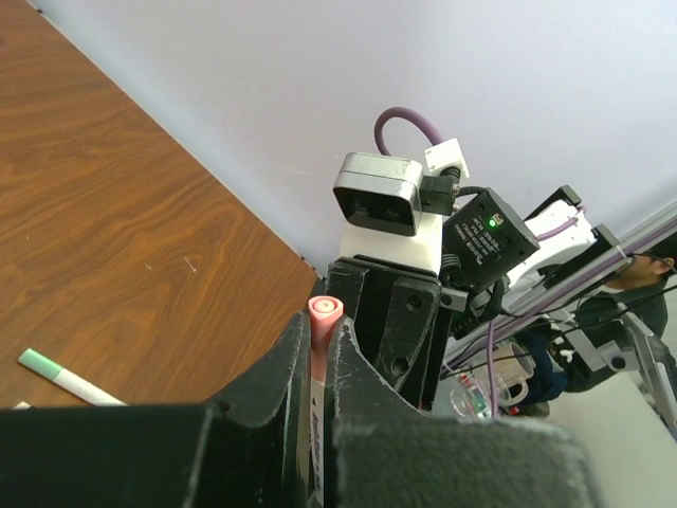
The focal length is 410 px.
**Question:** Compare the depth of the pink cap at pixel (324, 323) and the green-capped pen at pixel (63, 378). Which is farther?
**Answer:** green-capped pen

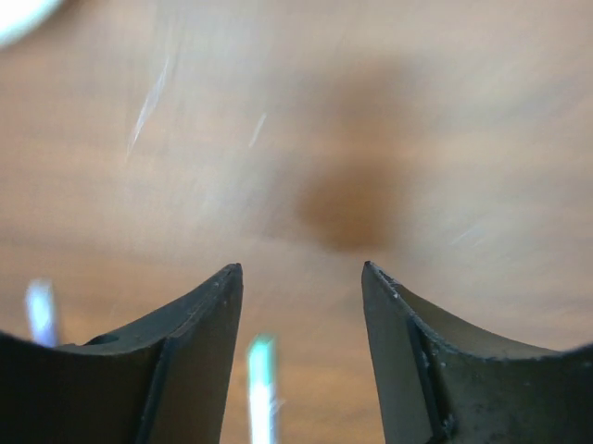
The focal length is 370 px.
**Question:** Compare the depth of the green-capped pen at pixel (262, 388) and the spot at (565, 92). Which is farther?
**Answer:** green-capped pen at pixel (262, 388)

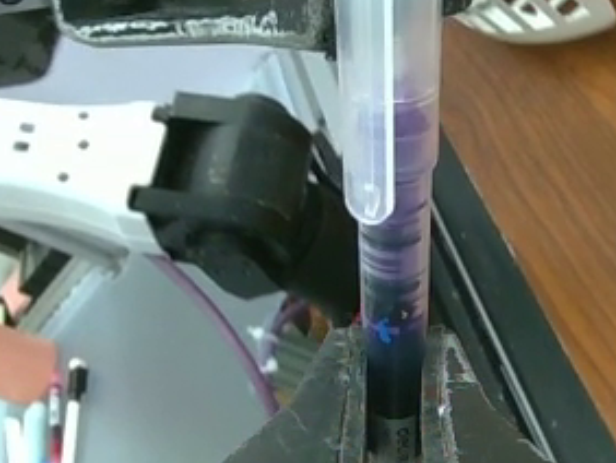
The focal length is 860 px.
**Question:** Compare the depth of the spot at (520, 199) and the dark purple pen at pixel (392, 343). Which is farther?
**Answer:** spot at (520, 199)

